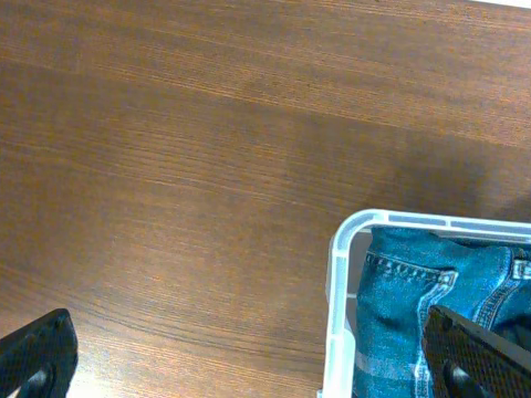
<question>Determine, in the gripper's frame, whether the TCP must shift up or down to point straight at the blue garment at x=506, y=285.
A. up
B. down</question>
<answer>B</answer>
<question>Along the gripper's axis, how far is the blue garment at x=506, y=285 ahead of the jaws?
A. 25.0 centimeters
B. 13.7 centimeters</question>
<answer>B</answer>
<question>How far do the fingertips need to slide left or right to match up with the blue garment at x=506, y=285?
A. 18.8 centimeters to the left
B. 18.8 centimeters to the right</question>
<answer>B</answer>
